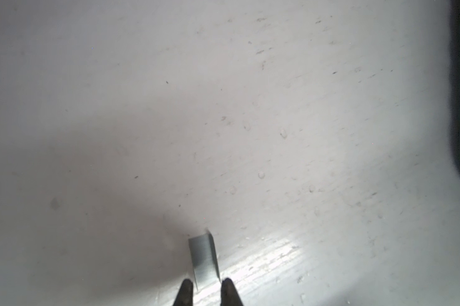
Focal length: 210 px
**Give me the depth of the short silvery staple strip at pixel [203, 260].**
about 11.2 centimetres

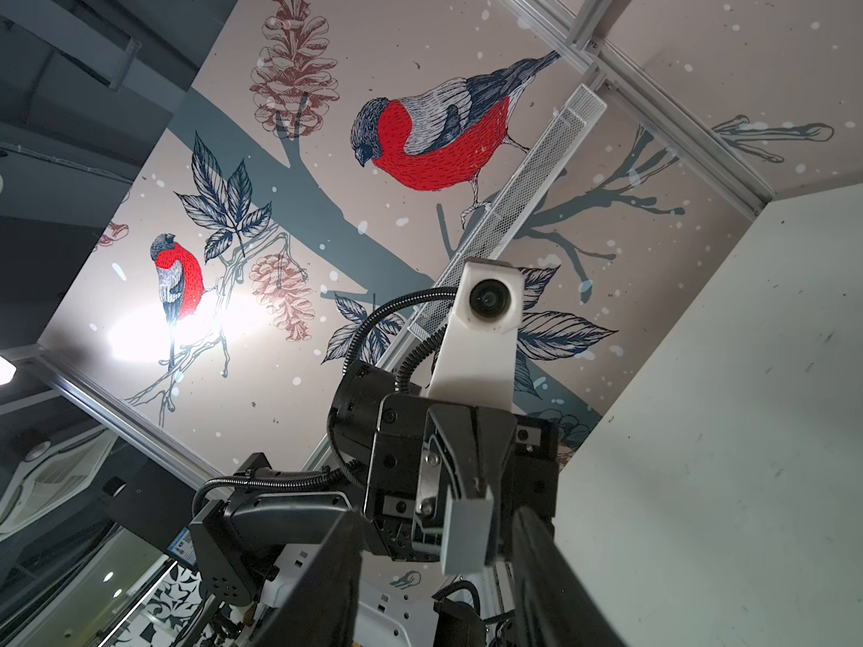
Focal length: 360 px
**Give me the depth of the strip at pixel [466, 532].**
about 10.8 centimetres

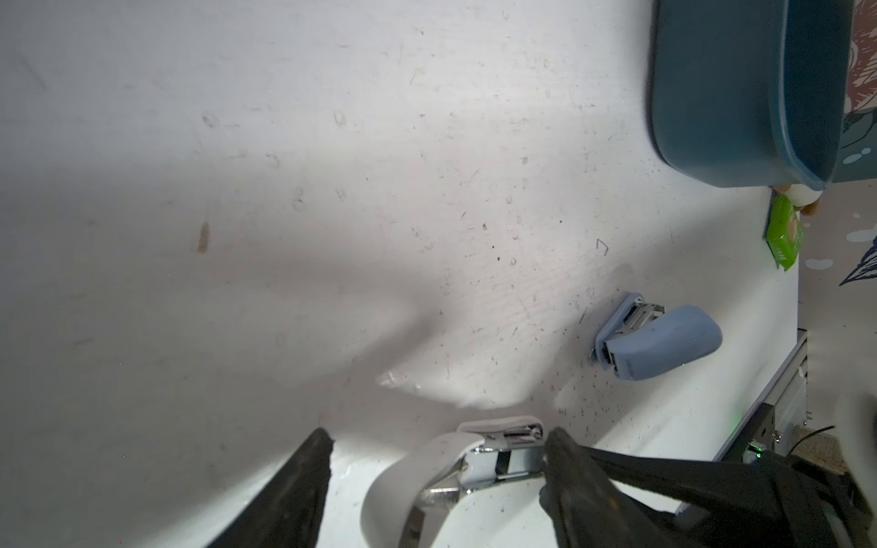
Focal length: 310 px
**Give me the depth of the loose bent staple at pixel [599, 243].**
about 19.0 centimetres

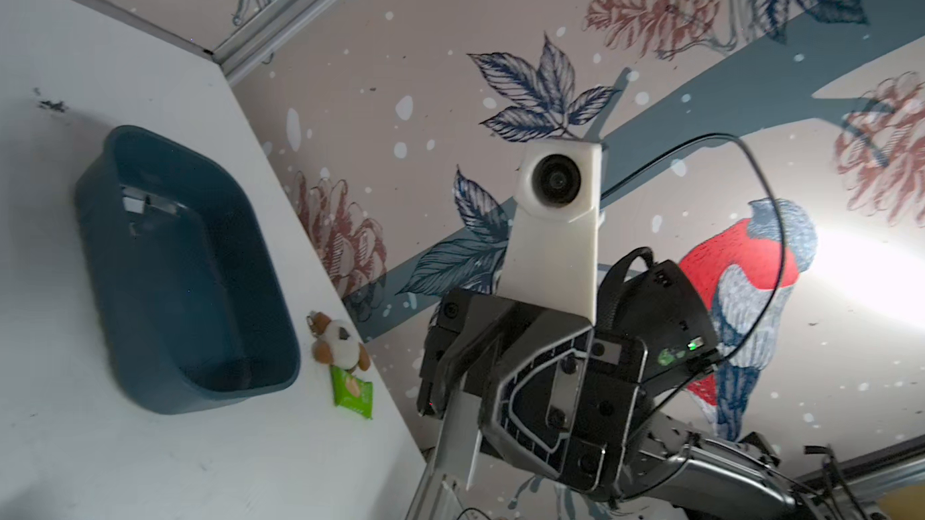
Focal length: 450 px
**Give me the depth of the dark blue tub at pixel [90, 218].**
about 36.7 centimetres

